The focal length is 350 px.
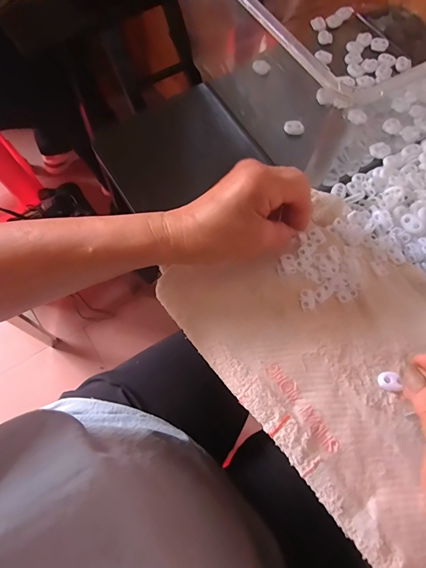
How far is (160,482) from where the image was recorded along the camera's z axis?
27.8 centimetres

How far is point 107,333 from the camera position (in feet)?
3.599

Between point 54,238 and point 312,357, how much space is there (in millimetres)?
232

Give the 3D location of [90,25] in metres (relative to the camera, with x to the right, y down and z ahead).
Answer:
(-0.195, -0.411, 0.564)

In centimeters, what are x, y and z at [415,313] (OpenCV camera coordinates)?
(18.0, 2.7, 31.5)

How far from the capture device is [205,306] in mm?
320

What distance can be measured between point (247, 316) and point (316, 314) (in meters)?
0.061

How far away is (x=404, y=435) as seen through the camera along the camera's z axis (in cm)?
27.7

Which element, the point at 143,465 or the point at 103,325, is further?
the point at 103,325

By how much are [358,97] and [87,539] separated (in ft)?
1.040

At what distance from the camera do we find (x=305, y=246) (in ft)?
1.117

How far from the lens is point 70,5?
1.710ft

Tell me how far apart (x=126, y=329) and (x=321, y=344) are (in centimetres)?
88.1

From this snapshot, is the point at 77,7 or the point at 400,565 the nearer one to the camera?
the point at 400,565

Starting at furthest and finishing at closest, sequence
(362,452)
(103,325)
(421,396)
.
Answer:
1. (103,325)
2. (362,452)
3. (421,396)

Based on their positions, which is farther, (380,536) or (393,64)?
(393,64)

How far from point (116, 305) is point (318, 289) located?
2.811 feet

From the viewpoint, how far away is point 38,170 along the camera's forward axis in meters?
1.281

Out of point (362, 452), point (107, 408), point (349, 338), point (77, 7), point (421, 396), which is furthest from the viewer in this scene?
point (77, 7)

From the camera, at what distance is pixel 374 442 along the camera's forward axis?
277 mm

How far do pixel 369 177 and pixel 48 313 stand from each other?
3.128 feet

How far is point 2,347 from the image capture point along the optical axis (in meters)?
1.020

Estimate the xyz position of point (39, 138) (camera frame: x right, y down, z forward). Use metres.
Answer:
(-0.573, -0.481, 1.175)
